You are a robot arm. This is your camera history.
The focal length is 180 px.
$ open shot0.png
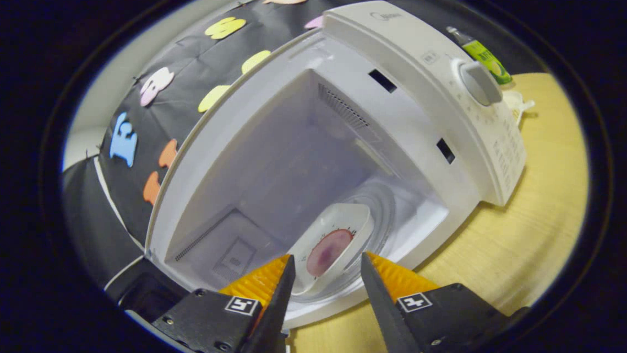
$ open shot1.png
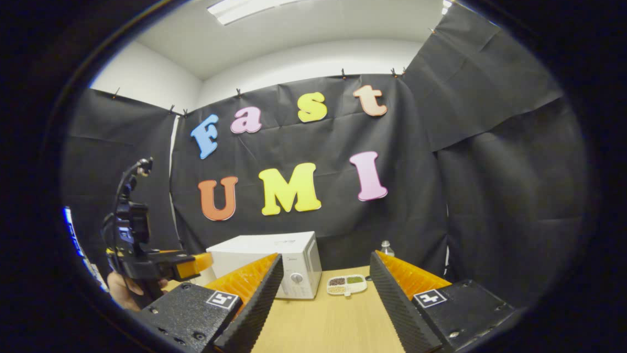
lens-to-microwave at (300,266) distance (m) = 0.504
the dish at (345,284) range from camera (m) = 0.577
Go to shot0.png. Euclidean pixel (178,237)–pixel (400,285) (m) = 0.207
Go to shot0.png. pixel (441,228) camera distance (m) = 0.124
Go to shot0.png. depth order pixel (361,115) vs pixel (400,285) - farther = pixel (361,115)
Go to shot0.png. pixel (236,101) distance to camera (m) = 0.098
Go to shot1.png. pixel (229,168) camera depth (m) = 1.015
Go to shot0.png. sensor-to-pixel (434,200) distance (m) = 0.139
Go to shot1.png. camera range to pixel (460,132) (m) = 0.591
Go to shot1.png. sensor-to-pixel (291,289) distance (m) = 0.496
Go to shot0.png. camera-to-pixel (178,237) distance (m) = 0.136
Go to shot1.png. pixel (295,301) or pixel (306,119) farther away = pixel (306,119)
